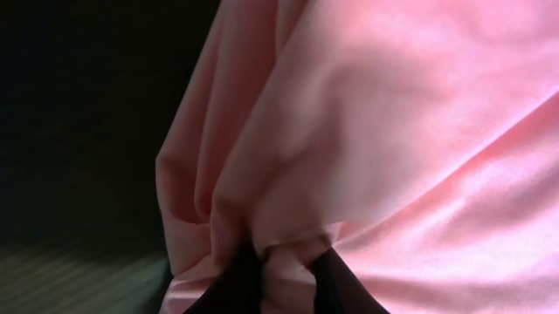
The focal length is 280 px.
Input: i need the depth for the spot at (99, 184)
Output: 8.6 cm
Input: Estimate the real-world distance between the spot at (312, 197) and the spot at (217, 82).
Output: 4.2 cm
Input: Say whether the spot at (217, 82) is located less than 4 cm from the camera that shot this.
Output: No
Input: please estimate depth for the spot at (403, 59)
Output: 8.2 cm
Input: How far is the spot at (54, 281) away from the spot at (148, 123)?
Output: 6.1 cm
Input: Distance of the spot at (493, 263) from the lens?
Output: 11.0 cm
